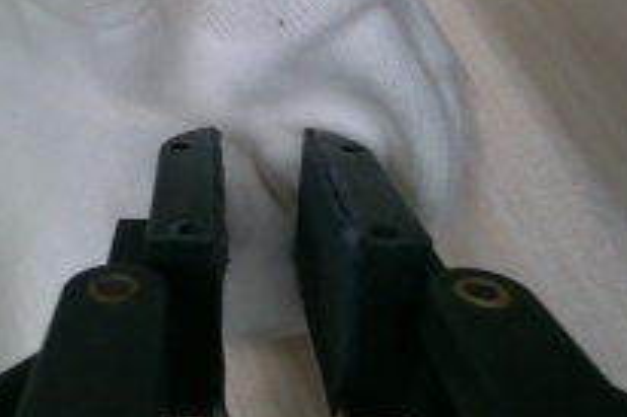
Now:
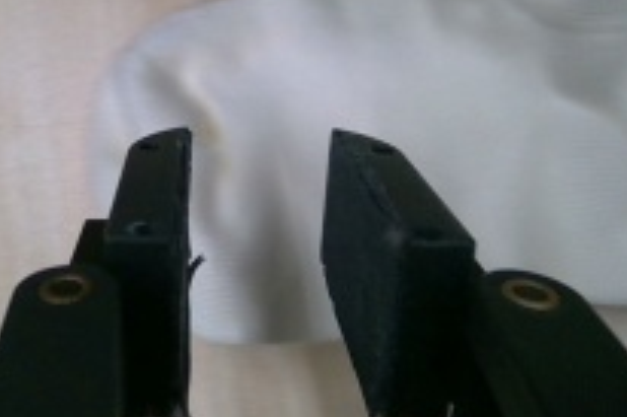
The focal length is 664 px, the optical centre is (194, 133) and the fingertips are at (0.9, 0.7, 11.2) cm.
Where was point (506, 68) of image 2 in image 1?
[58, 78]
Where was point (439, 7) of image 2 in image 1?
out of view
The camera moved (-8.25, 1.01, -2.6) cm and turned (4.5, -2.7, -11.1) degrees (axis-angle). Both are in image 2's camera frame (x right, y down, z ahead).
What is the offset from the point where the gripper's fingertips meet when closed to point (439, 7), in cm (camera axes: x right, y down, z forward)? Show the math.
Match in image 1: out of view, so can't triangulate
Depth ≈ 16.0 cm
Right of the camera = (x − centre x) × depth ÷ focal length = (439 − 194) × 16.0 ÷ 664 = 5.9 cm
Down from the camera = (y − centre y) × depth ÷ focal length = (7 − 133) × 16.0 ÷ 664 = -3.0 cm
Offset = (right, down, depth) − fingertips = (5.9, -3.0, 16.0) − (0.9, 0.7, 11.2) = (5.0, -3.7, 4.8) cm
Is that point where the fingertips would close? no
